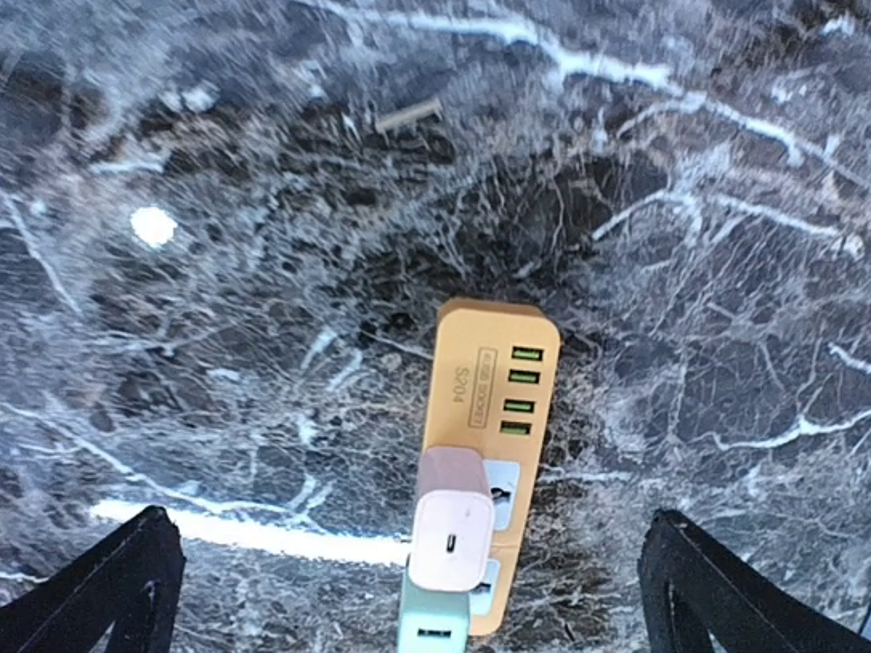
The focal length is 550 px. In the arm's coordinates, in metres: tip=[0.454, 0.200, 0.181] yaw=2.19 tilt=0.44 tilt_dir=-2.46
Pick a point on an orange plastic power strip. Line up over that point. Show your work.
Orange plastic power strip: pixel (496, 352)
Where the gripper would land: (425, 396)
Error right in the image ≈ 0.029 m
Error up in the image ≈ 0.018 m
Image right, in the arm's axes = (cos(yaw), sin(yaw)) = (cos(2.19), sin(2.19)) = (-0.580, 0.814)
Image up, in the arm's axes = (-sin(yaw), cos(yaw)) = (-0.814, -0.580)
Move = error right · image right + error up · image up = 0.029 · (-0.580, 0.814) + 0.018 · (-0.814, -0.580) = (-0.031, 0.013) m
Target = tip + move = (0.454, 0.200) + (-0.031, 0.013) = (0.423, 0.213) m
Length of the move = √((-0.031)² + 0.013²) = 0.034 m
Already lined up (within 0.02 m)? 0.034 ≥ 0.02, so no
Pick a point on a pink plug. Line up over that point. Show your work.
Pink plug: pixel (453, 528)
Where the gripper would land: (425, 396)
Error right in the image ≈ 0.010 m
Error up in the image ≈ -0.038 m
Image right, in the arm's axes = (cos(yaw), sin(yaw)) = (cos(2.19), sin(2.19)) = (-0.580, 0.814)
Image up, in the arm's axes = (-sin(yaw), cos(yaw)) = (-0.814, -0.580)
Move = error right · image right + error up · image up = 0.010 · (-0.580, 0.814) + (-0.038) · (-0.814, -0.580) = (0.025, 0.030) m
Target = tip + move = (0.454, 0.200) + (0.025, 0.030) = (0.479, 0.230) m
Length of the move = √(0.025² + 0.030²) = 0.039 m
Already lined up (within 0.02 m)? 0.039 ≥ 0.02, so no
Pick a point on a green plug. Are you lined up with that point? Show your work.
Green plug: pixel (432, 616)
Where the gripper would land: (425, 396)
Error right in the image ≈ 0.004 m
Error up in the image ≈ -0.078 m
Image right, in the arm's axes = (cos(yaw), sin(yaw)) = (cos(2.19), sin(2.19)) = (-0.580, 0.814)
Image up, in the arm's axes = (-sin(yaw), cos(yaw)) = (-0.814, -0.580)
Move = error right · image right + error up · image up = 0.004 · (-0.580, 0.814) + (-0.078) · (-0.814, -0.580) = (0.061, 0.048) m
Target = tip + move = (0.454, 0.200) + (0.061, 0.048) = (0.515, 0.248) m
Length of the move = √(0.061² + 0.048²) = 0.078 m
Lined up (within 0.02 m)? 0.078 ≥ 0.02, so no
